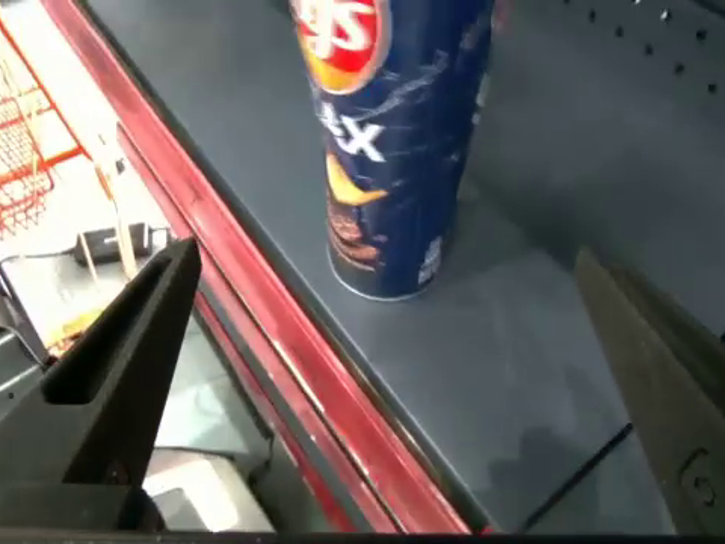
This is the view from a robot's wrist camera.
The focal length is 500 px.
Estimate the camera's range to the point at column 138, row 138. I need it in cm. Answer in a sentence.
The distance between the lens and the point at column 138, row 138 is 38.2 cm.
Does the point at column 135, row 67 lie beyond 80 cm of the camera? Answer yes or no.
No
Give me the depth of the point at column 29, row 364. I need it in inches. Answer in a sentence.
The point at column 29, row 364 lies at roughly 14.5 in from the camera.
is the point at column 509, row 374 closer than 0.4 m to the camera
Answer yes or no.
Yes
